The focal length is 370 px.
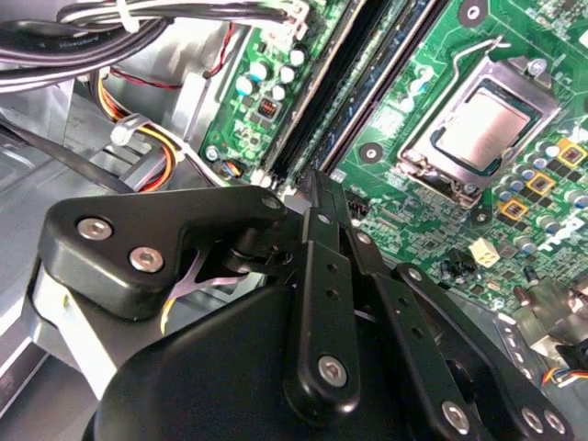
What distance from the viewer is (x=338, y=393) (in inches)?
2.41

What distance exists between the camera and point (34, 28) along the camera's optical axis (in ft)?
0.38

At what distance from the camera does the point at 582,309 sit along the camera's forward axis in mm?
218

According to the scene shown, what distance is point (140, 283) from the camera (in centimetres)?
6.9

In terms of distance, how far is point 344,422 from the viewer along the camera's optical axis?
0.07m

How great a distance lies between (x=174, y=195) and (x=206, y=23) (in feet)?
0.40

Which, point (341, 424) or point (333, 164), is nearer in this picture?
point (341, 424)

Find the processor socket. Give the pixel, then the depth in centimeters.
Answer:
(482,129), 17.3 centimeters

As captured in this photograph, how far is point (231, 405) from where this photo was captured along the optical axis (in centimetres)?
5.9

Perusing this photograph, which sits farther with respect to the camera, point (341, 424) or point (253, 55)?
point (253, 55)

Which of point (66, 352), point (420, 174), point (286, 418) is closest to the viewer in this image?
point (286, 418)

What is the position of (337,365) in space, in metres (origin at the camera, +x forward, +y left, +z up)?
(0.067, -0.008, -0.027)

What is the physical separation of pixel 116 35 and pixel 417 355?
0.14m

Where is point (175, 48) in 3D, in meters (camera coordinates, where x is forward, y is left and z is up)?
(0.187, 0.061, 0.088)

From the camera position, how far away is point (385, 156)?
0.19m

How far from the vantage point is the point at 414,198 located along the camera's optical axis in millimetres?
204

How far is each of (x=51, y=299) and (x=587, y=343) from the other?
25.4 cm

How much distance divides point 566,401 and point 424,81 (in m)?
0.19
